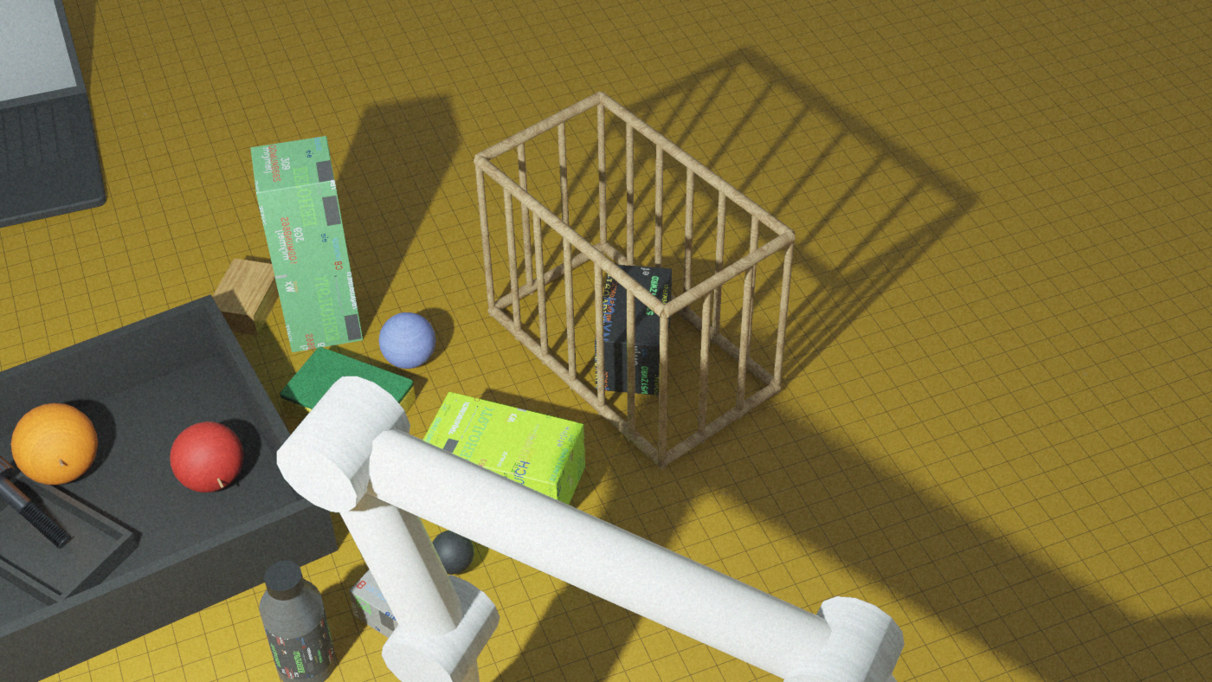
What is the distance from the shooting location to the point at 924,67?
1.955 metres

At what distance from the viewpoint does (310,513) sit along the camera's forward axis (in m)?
1.402

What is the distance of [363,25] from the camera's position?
6.669 ft

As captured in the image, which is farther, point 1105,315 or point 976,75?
point 976,75

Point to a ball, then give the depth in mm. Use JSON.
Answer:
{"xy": [407, 340], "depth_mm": 1572}

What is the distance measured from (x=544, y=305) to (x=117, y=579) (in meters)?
0.475

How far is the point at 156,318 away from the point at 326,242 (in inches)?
7.40

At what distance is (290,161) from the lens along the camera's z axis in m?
1.507

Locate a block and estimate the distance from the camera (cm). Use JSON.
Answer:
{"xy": [247, 295], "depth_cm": 164.9}

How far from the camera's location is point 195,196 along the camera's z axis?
5.916 ft

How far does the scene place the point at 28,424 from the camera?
1457 millimetres

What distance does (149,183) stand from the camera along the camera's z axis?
71.70 inches

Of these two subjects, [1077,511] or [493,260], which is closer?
[1077,511]

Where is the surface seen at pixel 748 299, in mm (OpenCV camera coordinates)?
(129, -38, 1442)

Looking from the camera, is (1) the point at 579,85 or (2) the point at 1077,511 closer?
(2) the point at 1077,511

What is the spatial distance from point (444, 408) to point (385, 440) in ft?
1.416

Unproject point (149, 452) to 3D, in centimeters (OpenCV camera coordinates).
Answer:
(-44.1, 10.7, 153.6)

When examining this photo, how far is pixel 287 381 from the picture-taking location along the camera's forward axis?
63.09 inches

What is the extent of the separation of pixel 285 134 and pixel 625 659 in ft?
2.718
